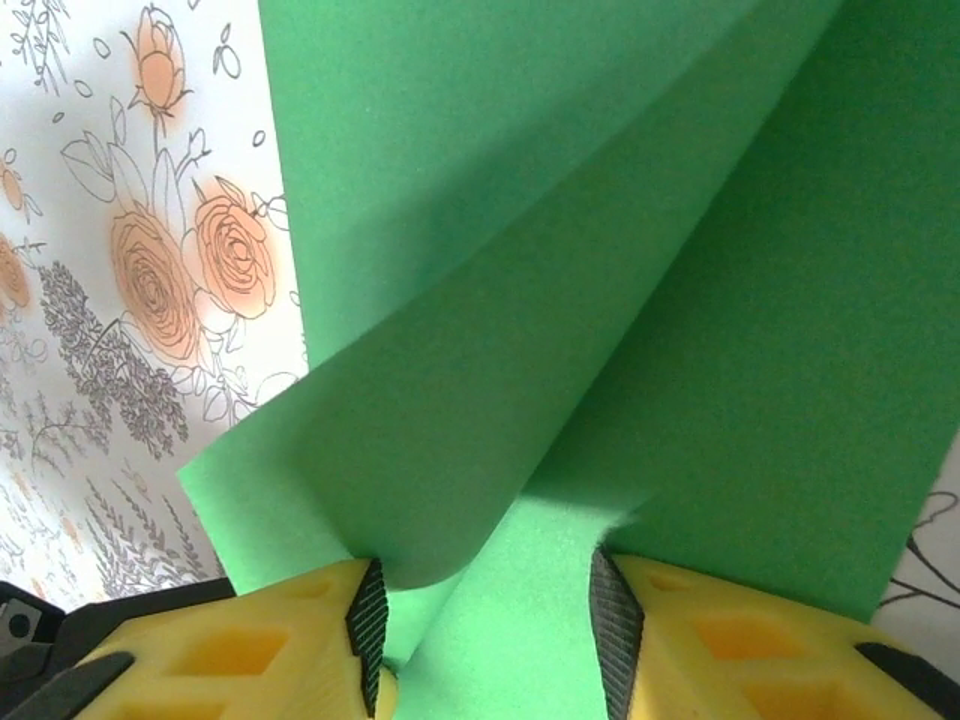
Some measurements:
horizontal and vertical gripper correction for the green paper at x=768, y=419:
right 33 millimeters, then up 36 millimeters
